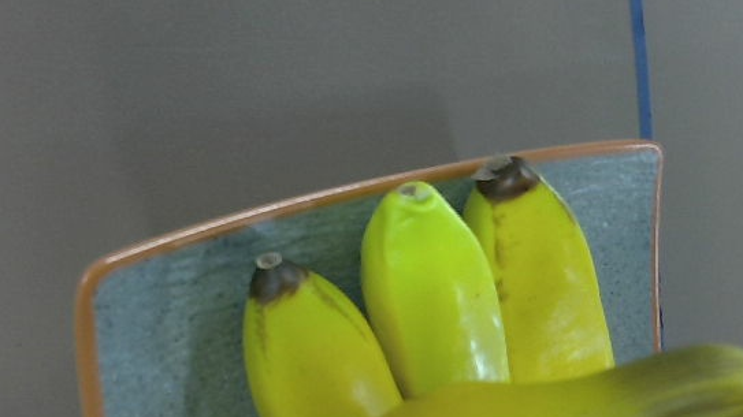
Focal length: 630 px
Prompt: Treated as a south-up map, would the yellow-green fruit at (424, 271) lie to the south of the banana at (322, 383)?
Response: yes

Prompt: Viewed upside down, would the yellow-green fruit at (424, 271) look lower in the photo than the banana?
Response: yes

